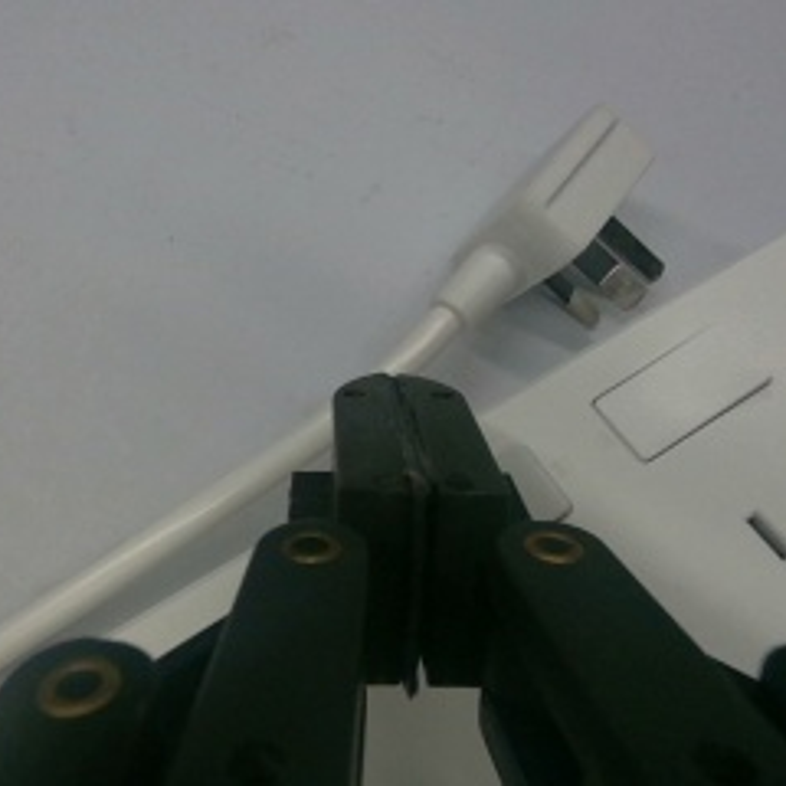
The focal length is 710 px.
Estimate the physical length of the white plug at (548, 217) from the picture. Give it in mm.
51 mm

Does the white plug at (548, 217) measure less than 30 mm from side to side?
yes

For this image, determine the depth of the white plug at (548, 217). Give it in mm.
133 mm

